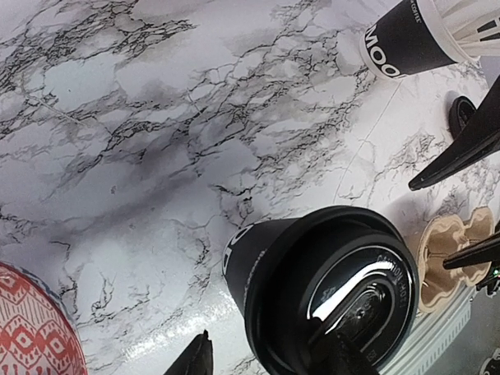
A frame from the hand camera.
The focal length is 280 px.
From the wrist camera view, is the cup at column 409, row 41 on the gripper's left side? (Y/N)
N

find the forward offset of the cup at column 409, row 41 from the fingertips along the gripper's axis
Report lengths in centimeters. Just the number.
17.8

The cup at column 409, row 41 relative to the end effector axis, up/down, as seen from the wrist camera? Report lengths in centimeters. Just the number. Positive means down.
-13.6

